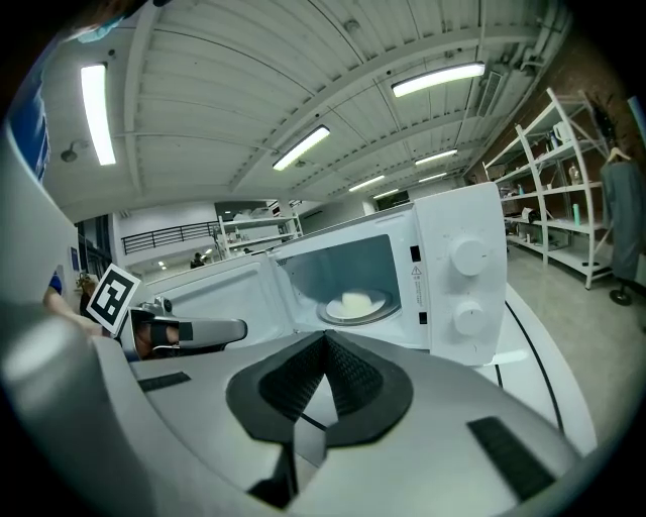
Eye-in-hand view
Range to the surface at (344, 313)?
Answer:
34.8 cm
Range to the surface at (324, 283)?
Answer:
54.6 cm
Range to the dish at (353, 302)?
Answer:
35.2 cm
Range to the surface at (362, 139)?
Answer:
268.0 cm
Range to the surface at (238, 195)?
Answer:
322.9 cm
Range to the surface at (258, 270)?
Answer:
34.4 cm
